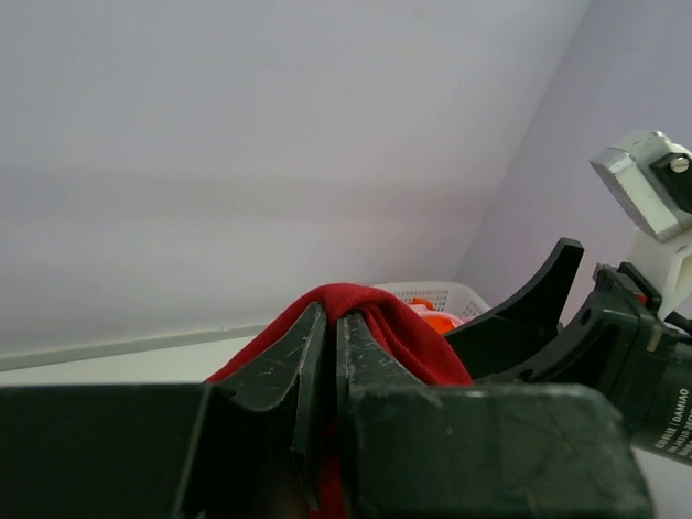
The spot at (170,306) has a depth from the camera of 28.3 in.
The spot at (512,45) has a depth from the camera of 28.7 in.
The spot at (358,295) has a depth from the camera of 5.5 in.
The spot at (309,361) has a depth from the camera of 3.6 in.
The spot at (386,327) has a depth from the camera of 5.5 in.
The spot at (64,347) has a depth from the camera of 26.0 in.
